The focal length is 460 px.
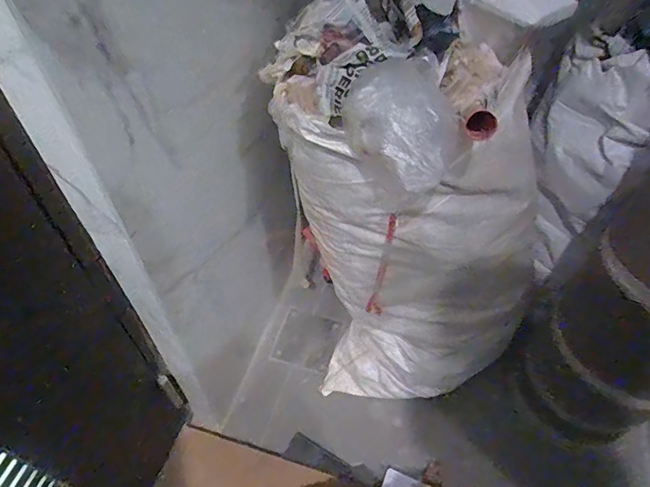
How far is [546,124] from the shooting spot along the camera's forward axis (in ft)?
2.264

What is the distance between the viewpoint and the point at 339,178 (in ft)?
1.794

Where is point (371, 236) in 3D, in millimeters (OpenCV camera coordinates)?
(62, -10, 618)

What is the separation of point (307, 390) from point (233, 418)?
15.9 centimetres

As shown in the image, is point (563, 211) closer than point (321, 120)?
No

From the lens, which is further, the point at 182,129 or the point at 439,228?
the point at 439,228

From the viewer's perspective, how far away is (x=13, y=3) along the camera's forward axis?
10.86 inches

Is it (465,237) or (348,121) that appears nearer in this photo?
(348,121)

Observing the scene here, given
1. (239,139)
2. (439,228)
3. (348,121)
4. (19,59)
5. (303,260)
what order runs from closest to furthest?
1. (19,59)
2. (348,121)
3. (439,228)
4. (239,139)
5. (303,260)

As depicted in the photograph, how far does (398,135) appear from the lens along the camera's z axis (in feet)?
1.399

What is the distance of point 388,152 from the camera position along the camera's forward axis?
43.2 cm

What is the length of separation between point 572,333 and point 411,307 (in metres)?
0.250

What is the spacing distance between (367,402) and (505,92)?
0.653 metres

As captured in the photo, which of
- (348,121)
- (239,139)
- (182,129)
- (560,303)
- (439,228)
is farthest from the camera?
(560,303)

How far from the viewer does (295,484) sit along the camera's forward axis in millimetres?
801

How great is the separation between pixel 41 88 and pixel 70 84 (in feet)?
0.062

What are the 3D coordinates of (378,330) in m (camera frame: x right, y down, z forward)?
(0.093, 0.151, 0.807)

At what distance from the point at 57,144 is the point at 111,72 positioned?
0.072 m

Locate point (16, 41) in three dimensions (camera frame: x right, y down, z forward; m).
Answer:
(-0.201, -0.132, 0.295)

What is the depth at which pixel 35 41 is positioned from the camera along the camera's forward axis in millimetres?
297

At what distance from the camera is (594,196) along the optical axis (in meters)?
0.711

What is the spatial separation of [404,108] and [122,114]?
0.252 meters

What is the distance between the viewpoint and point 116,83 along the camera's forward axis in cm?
37.7
